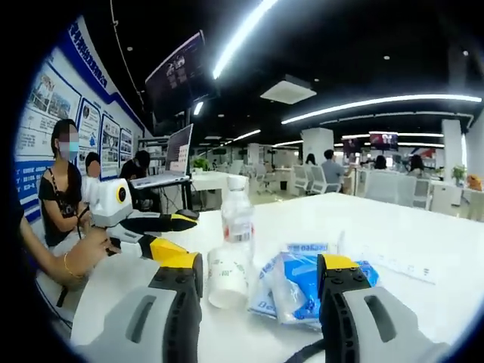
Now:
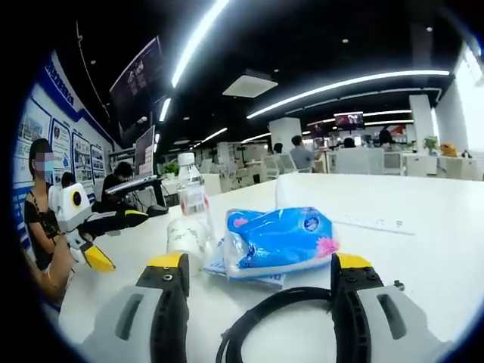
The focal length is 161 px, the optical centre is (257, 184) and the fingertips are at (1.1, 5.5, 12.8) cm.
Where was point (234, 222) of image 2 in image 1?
[291, 269]
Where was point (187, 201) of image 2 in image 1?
[232, 228]
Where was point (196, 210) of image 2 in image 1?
[241, 239]
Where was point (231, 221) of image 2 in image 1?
[288, 267]
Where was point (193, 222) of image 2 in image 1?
[239, 254]
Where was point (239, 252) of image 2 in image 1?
[295, 301]
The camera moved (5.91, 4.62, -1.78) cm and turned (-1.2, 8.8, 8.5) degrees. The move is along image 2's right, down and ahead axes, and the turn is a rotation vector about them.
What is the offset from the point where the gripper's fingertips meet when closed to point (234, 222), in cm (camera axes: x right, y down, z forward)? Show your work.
Same point in image 1: (291, 269)
Lens distortion: too large to triangulate
Depth ≈ 19.6 cm
Right of the camera ≈ -2.9 cm
Down from the camera ≈ 4.8 cm
Offset = (right, down, depth) - fingertips = (-2.9, 4.8, 19.6) - (1.1, 5.5, 12.8) = (-4.0, -0.7, 6.8) cm
Between the fingers? no
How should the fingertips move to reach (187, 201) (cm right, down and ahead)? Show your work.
Same point in image 1: (232, 228)
Lens distortion: small
With the camera's turn undone = (232, 228) rotated by (1.2, -8.8, -8.5) degrees = (213, 231)
Disparity in y = 231 - 201 = 30 px
Pixels from centre = 231 - 184 = 47 px
Depth = (focal length × move down - pixels from centre × move ahead) / disparity = (161 × 4.62 - 47 × (-1.78)) / 30 = (743.82 - (-83.66)) / 30 = 827.48 / 30 = 27.6 cm
Right of the camera ≈ -13.0 cm
Down from the camera ≈ 3.2 cm
Offset = (right, down, depth) - fingertips = (-13.0, 3.2, 27.6) - (1.1, 5.5, 12.8) = (-14.1, -2.3, 14.8) cm
Between the fingers? no
